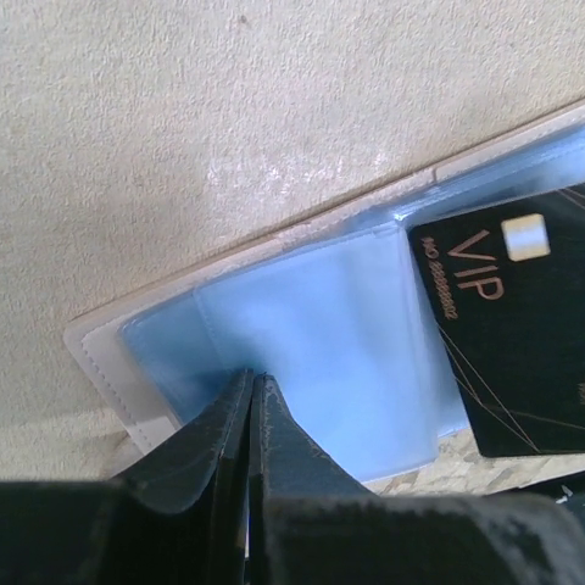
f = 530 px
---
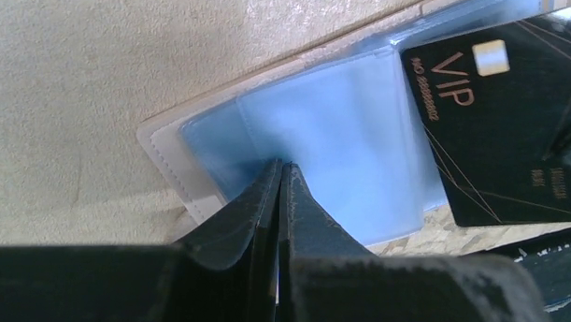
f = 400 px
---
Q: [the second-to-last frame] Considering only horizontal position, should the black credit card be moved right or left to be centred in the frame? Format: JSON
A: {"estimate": "left"}
